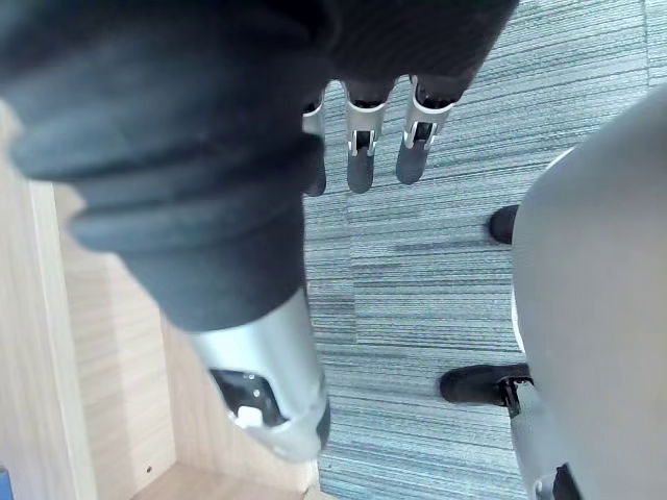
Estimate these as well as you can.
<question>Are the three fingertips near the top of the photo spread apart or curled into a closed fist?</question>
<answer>Spread apart</answer>
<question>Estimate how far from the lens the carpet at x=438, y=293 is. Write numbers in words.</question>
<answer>Five hundred eighty-six millimetres.</answer>
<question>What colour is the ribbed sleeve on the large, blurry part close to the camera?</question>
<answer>Dark grey</answer>
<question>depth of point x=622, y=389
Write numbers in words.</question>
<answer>One hundred three millimetres.</answer>
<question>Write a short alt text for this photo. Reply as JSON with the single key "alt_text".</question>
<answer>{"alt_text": "Close-up wrist-camera view of robotic fingers above a striped floor, with pale wooden panels at the lower left"}</answer>
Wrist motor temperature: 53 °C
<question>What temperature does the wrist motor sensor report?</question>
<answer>53 °C</answer>
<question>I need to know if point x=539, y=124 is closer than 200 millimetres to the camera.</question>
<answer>No.</answer>
